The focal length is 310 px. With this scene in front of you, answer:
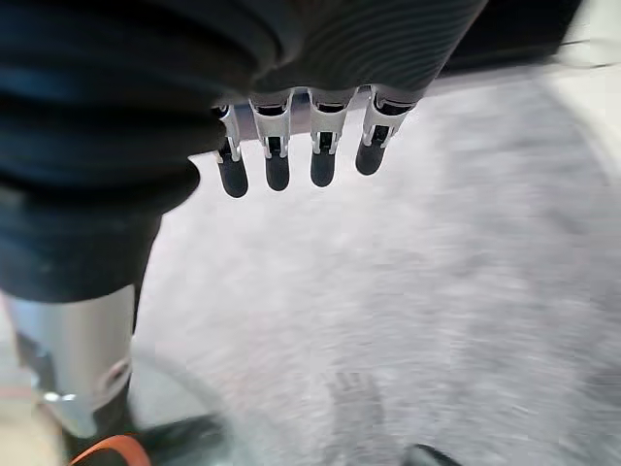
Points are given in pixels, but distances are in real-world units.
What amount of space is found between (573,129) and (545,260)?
446 millimetres

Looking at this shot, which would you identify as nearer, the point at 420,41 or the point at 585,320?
the point at 420,41

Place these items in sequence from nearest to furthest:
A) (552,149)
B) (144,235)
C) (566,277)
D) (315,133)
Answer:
(144,235) < (315,133) < (566,277) < (552,149)

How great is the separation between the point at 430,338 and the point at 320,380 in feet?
0.785

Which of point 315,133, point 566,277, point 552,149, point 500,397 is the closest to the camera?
point 315,133

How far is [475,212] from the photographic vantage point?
0.754m

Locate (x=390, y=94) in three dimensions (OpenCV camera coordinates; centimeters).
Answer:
(2.8, -4.7, 9.2)

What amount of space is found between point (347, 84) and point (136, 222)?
6.4 cm

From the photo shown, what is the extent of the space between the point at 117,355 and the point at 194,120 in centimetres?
6.2

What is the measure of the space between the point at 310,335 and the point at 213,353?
226mm

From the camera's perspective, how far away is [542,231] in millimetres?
694

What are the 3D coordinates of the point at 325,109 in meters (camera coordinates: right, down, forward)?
(0.013, -0.064, 0.140)

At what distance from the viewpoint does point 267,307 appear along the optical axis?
72.9 cm

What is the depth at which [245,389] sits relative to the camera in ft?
2.110

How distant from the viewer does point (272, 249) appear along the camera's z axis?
2.668ft

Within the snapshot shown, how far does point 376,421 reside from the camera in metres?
0.572

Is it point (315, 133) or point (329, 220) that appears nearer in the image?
point (315, 133)

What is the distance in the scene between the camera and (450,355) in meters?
0.602

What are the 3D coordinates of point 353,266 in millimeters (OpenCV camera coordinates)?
(137, 42, 740)

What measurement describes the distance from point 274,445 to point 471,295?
50.1 centimetres

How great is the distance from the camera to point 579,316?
1.933ft

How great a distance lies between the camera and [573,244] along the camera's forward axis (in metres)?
0.664

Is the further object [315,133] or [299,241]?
[299,241]
